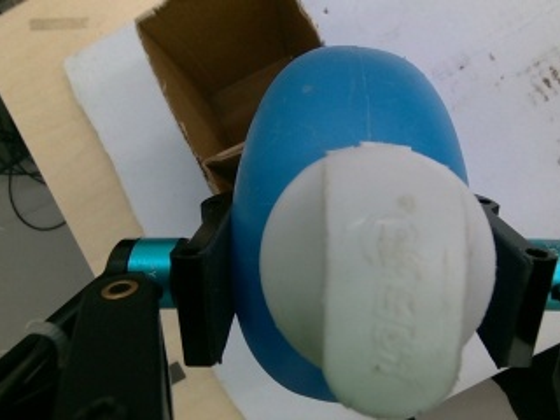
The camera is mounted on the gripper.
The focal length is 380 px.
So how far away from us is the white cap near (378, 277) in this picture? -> Around 0.05 m.
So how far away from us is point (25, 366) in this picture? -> Around 0.07 m.
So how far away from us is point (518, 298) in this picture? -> Around 0.07 m.
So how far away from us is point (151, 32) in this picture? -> Around 0.26 m.
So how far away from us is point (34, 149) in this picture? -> Around 0.44 m.
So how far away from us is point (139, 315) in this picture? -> Around 0.07 m.
